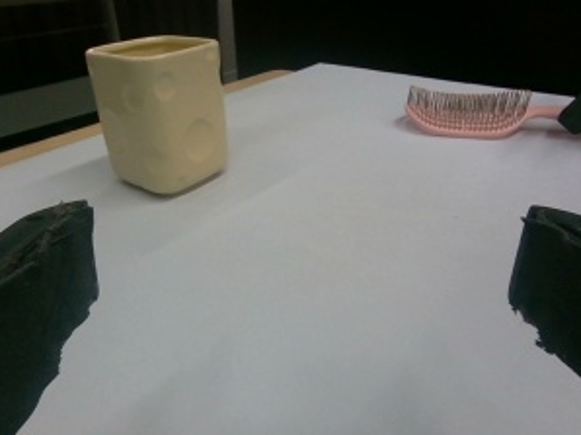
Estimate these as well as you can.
Any idea how wide the cup at x=160, y=110 is, in meters?
=> Probably around 0.099 metres.
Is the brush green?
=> No, it's pink.
How far from the brush at x=474, y=114 is the cup at x=160, y=110, in meters?
=> Straight line: 0.317 metres.
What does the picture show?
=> A pale yellow cup-like container and a pink hairbrush sit on a white tabletop, with dark gripper fingers at the sides.
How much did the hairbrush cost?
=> The photo can't show what the hairbrush cost.
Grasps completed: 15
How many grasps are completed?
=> 15 grasps have been completed.
What distance is the cup at x=160, y=110 from the camera at, in meters?
=> 0.300 metres, roughly.
